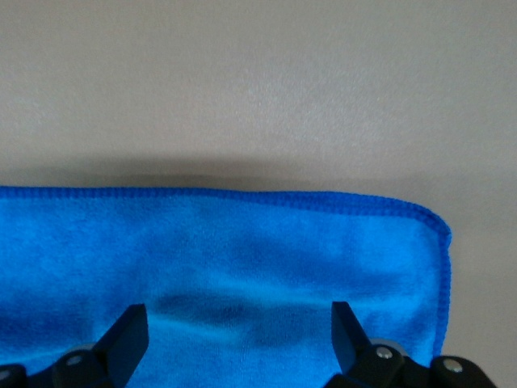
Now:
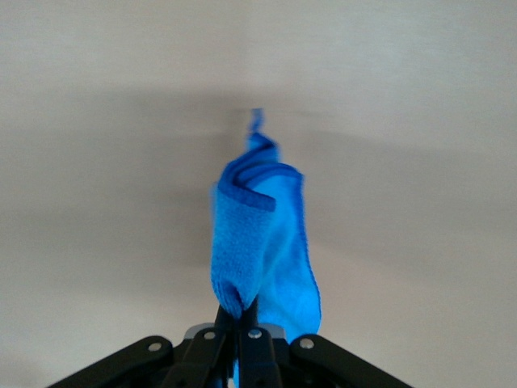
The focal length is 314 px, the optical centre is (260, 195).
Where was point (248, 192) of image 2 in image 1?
moved
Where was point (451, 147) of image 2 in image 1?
[336, 162]
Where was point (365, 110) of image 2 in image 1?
[155, 85]
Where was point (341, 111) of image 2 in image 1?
[104, 87]
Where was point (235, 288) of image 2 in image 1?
moved
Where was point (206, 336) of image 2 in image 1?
on the gripper
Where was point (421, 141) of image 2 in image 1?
[275, 150]
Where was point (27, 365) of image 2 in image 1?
out of view
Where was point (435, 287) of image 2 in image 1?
out of view
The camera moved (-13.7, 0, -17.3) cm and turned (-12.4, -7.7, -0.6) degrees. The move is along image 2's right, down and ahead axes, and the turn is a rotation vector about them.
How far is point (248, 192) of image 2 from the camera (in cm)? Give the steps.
Match in image 1: it moved, so can't triangulate
Depth by eye ≈ 14.7 cm
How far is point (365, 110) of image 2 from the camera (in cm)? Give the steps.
Match in image 1: (155, 85)
Lens distortion: small
With the camera's turn undone = (155, 85) rotated by (12.4, 7.7, 0.6) degrees = (193, 6)
Disparity in x = 193 - 365 = -172 px
Pixels from centre = 193 - 260 = -67 px
Depth = (focal length * move right - pixels from centre * move ahead) / disparity = (314 * (-13.7) - (-67) * (-17.3)) / (-172) = (-4301.8 - 1159.1) / (-172) = -5460.9 / (-172) = 31.7 cm
